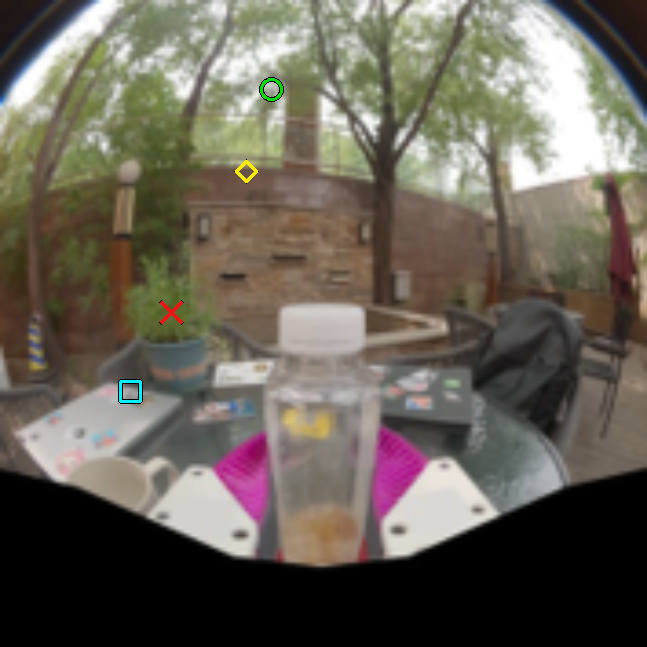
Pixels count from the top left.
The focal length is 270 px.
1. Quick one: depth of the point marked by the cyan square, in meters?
0.43 meters.
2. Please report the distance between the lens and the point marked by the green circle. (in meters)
2.67 meters.
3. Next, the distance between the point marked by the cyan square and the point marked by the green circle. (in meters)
4.05 meters.
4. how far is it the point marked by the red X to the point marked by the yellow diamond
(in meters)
3.07 meters.
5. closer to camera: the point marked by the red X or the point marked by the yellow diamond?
The point marked by the red X.
